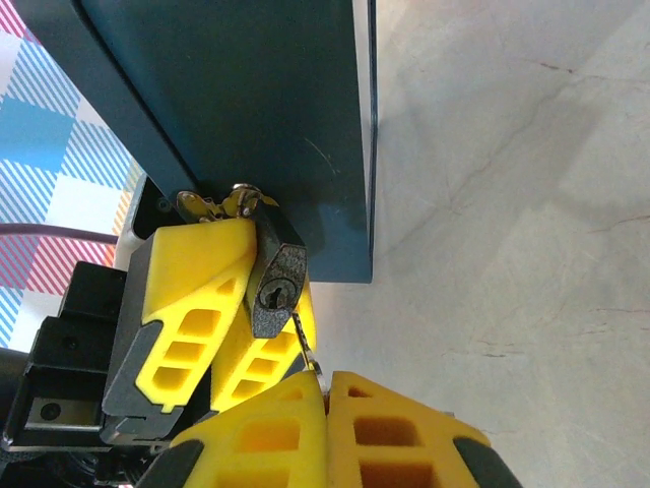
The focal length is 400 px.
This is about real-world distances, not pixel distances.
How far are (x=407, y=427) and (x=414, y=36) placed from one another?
25.3cm

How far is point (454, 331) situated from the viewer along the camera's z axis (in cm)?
16.9

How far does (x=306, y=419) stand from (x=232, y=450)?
0.014m

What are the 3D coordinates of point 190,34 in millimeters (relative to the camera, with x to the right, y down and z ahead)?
(-29, -48, 90)

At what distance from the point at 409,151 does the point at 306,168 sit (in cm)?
12.1

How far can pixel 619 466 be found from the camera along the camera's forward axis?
0.350 ft

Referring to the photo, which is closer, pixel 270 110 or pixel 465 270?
pixel 270 110

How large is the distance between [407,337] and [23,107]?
0.647m

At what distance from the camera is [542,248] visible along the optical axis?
14.1cm

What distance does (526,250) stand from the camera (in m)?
0.147

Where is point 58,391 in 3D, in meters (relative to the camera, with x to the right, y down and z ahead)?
(-0.093, 0.052, 0.140)

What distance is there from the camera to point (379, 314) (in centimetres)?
21.9

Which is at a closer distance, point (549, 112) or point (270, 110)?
point (270, 110)

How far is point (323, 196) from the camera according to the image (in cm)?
14.0

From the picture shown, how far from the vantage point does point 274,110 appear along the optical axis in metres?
0.108

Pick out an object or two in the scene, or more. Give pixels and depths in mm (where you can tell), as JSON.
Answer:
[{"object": "key", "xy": [305, 344]}, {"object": "padlock", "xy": [277, 293], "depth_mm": 113}]

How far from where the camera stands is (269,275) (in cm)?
11.0

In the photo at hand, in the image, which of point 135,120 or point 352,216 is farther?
point 352,216
